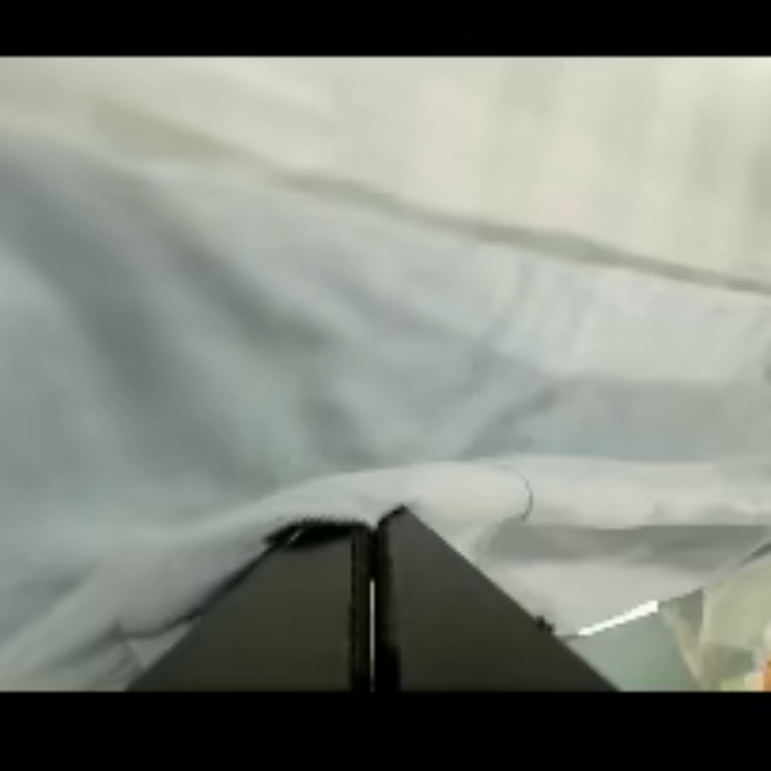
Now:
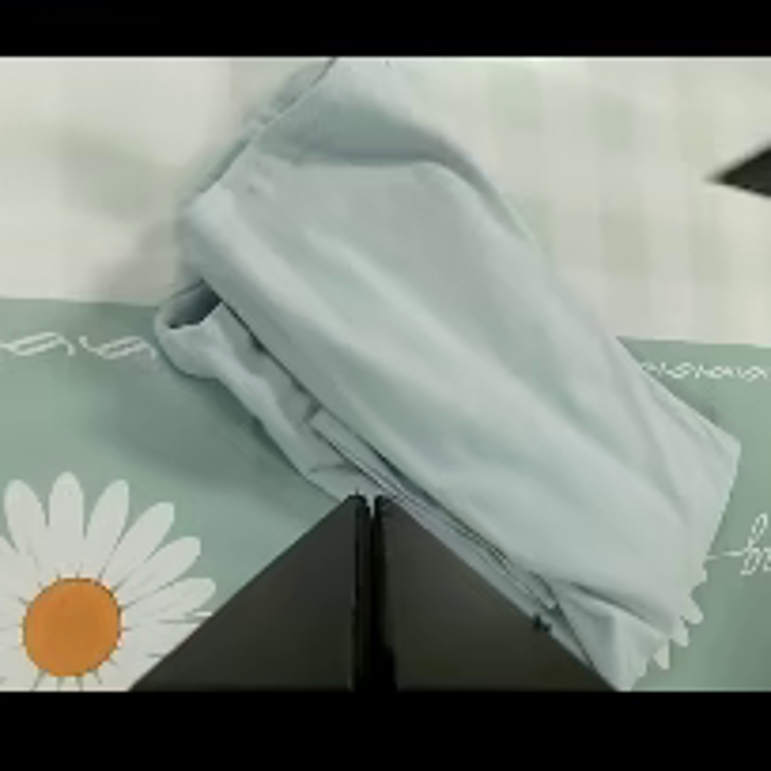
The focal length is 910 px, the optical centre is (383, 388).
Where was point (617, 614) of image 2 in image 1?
out of view
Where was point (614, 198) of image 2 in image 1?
[650, 402]
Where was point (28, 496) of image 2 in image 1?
out of view
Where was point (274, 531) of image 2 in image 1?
out of view
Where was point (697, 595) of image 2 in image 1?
out of view
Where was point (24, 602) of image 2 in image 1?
out of view
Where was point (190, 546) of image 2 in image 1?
out of view
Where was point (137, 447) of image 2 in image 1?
out of view
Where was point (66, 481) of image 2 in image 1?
out of view
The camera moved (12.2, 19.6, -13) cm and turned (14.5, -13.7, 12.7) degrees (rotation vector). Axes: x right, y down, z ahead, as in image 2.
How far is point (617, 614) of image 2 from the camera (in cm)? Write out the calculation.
In image 1: out of view, so can't triangulate
Depth by eye ≈ 51.0 cm
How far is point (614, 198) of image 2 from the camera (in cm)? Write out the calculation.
In image 1: (650, 402)
Lens distortion: small
Corrected for the turn = (650, 402) rotated by (-14.5, 13.7, -12.7) degrees = (945, 557)
Parallax in y = 557 - 198 = 359 px
Pixels from centre = 557 - 388 = 169 px
Depth = (focal length × move down - pixels from centre × move ahead) / parallax = (910 × 19.6 - 169 × (-13)) / 359 = (17836 - (-2197)) / 359 = 20033 / 359 = 55.8 cm
